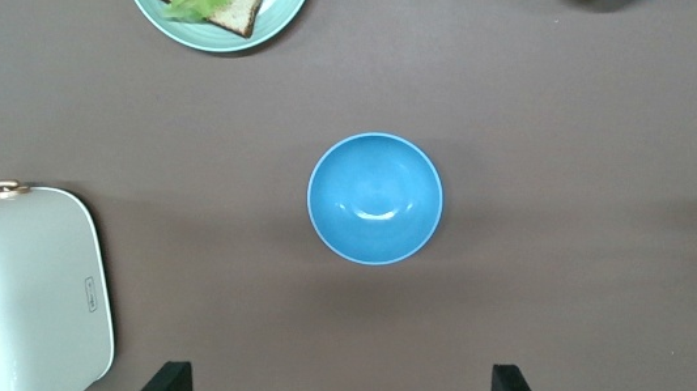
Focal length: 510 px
Q1. Is the left half of the image free of the white toaster?
A1. no

Q2. Going by the picture, should the white toaster be shifted left or right to make it less off-centre?
A2. right

